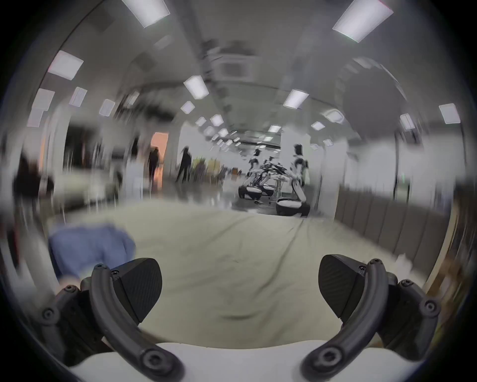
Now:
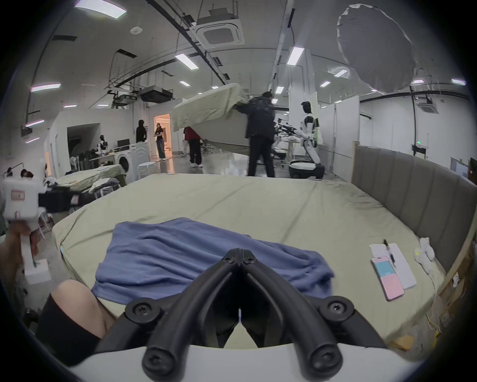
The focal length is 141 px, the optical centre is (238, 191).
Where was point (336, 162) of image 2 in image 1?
[321, 199]
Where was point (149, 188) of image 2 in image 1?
[150, 208]
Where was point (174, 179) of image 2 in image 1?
[173, 204]
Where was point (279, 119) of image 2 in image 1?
[271, 157]
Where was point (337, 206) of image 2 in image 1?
[321, 240]
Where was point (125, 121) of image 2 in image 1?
[125, 132]
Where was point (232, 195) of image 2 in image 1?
[231, 226]
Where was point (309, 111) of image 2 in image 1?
[300, 153]
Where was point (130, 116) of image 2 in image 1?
[130, 128]
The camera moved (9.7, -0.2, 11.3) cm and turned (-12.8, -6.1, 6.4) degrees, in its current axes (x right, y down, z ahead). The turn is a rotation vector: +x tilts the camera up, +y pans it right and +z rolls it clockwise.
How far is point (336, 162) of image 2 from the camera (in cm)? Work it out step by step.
In image 1: (321, 199)
Lens distortion: too large to triangulate
Depth by eye ≈ 284.3 cm
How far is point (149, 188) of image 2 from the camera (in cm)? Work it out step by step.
In image 1: (150, 208)
Lens distortion: too large to triangulate
Depth by eye ≈ 91.4 cm
